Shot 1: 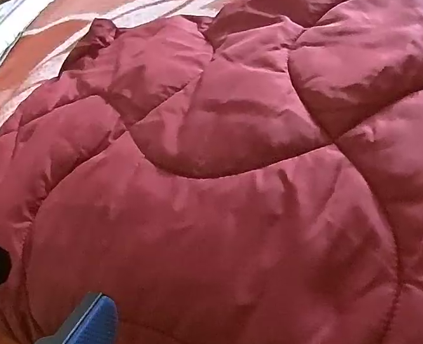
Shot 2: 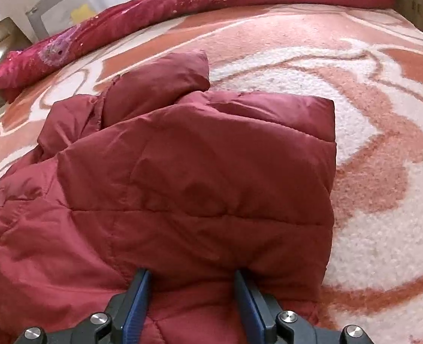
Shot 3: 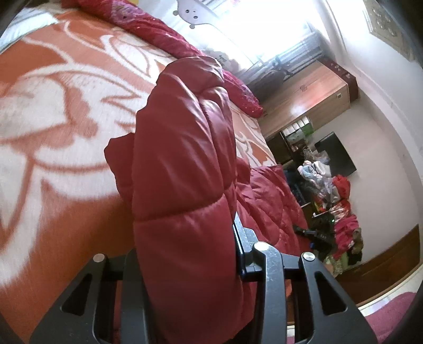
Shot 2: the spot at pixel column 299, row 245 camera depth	4.0 inches.
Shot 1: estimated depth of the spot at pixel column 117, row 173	8.2 inches.
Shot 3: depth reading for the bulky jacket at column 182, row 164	3.0 inches.
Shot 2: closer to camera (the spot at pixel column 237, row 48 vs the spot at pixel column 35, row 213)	The spot at pixel column 35, row 213.
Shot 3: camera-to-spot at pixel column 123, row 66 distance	15.9 inches.
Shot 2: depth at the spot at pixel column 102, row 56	24.0 inches.
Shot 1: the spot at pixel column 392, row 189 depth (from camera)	5.8 inches.
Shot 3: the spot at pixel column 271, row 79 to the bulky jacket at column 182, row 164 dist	105.2 inches.
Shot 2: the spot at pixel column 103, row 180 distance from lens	5.3 inches.
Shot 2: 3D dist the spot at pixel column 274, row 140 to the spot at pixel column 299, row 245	2.0 inches.
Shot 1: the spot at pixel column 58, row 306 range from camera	7.4 inches.
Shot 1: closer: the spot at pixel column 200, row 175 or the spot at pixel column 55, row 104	The spot at pixel column 200, row 175.
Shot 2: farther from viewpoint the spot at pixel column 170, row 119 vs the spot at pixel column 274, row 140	The spot at pixel column 170, row 119.
